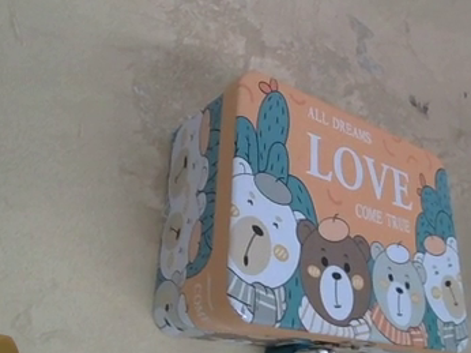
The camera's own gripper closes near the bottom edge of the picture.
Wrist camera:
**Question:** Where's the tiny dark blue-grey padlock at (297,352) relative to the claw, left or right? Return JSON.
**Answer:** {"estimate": "right"}

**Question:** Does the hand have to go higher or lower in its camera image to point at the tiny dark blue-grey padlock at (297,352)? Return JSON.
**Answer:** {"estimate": "down"}

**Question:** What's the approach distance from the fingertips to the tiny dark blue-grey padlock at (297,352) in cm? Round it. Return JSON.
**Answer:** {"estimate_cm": 14}

